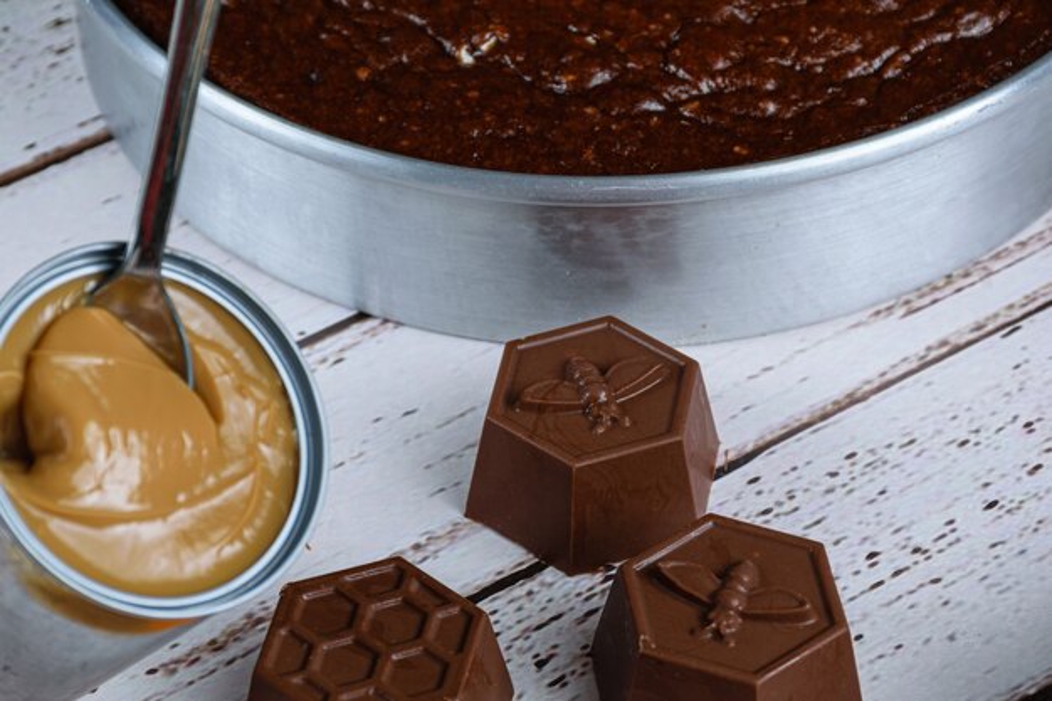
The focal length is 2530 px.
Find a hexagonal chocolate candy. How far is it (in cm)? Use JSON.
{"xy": [592, 444], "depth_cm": 55.3}
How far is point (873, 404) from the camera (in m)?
0.606
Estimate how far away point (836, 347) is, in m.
0.620
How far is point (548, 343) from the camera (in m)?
0.573
